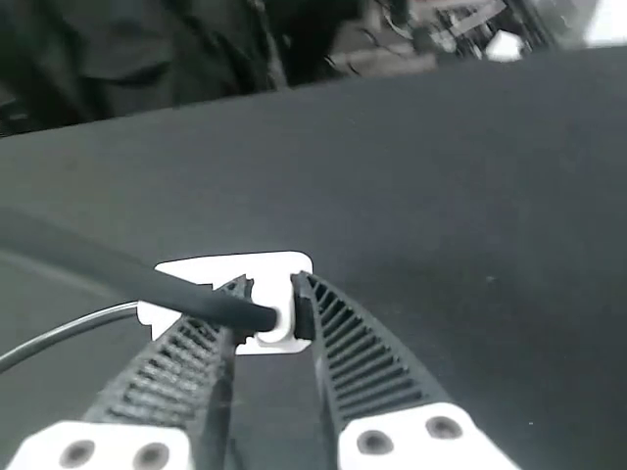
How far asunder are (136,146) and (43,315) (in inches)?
5.31

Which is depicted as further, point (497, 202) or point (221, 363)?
point (497, 202)

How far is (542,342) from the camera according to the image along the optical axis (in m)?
0.199

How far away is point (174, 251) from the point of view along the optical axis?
0.273 metres

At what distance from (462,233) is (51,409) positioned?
236 mm

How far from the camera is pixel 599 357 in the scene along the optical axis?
190 millimetres

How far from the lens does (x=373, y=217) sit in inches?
9.98

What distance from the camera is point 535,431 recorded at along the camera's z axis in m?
0.181

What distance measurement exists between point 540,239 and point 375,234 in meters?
0.082

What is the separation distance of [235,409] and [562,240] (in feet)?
0.590

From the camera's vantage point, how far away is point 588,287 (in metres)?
0.207

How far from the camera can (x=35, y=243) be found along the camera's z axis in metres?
0.072

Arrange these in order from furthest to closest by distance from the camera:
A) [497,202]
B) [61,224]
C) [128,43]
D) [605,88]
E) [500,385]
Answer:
1. [128,43]
2. [61,224]
3. [605,88]
4. [497,202]
5. [500,385]

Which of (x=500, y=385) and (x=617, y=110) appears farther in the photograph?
(x=617, y=110)

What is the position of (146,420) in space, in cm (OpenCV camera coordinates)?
(-2.9, 3.4, 8.0)

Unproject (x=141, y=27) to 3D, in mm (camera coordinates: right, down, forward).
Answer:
(-181, -219, 486)

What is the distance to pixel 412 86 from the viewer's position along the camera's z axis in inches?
11.86

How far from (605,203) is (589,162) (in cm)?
2.7

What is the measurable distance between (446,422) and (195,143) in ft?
0.919

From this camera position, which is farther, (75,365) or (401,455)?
(75,365)

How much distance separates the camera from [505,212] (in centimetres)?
23.6

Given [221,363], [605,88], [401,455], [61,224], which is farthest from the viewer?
[61,224]

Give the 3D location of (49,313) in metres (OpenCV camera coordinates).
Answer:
(-0.155, 0.051, 0.269)
